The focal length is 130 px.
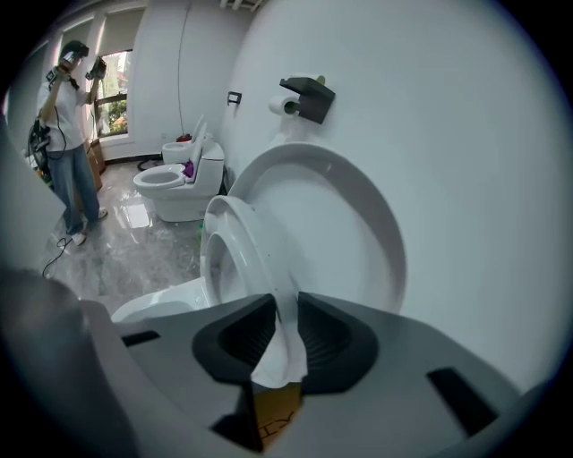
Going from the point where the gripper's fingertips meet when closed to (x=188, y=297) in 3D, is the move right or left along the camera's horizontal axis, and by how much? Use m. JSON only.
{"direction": "left", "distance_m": 0.337}

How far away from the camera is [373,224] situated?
0.348 feet

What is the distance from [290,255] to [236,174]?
3.426 feet

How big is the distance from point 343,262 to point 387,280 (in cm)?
4.8

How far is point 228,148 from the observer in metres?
1.218

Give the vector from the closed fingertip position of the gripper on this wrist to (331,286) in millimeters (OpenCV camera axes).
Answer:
(61, 18, 40)

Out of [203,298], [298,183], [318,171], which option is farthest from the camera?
[203,298]

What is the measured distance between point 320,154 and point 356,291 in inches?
5.82

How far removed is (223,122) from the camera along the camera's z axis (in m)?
1.461

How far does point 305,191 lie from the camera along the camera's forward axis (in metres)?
0.167

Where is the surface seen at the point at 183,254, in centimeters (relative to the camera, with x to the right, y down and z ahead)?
(-77.2, 20.9, 86.9)

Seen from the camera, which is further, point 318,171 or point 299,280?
point 299,280

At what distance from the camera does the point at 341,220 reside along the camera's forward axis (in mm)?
136

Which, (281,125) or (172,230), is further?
(172,230)

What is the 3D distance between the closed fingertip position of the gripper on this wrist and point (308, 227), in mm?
88

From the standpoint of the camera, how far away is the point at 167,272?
73.3 cm

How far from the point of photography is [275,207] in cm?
21.3

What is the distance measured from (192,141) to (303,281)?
183.1 centimetres

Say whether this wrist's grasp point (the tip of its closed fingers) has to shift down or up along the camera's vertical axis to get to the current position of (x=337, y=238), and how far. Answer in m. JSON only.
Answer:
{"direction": "up", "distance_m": 0.041}

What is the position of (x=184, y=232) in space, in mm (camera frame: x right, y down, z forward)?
(-863, 45, 995)

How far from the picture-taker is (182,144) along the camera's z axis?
1304 mm

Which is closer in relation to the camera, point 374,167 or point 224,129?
point 374,167

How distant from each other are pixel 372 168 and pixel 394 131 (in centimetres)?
8.5

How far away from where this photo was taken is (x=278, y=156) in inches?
6.88

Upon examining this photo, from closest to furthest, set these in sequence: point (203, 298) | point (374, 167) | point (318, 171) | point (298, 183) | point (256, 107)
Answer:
point (318, 171) < point (298, 183) < point (374, 167) < point (203, 298) < point (256, 107)

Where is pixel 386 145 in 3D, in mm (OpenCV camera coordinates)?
(192, -156, 200)

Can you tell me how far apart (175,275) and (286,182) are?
3.347 ft
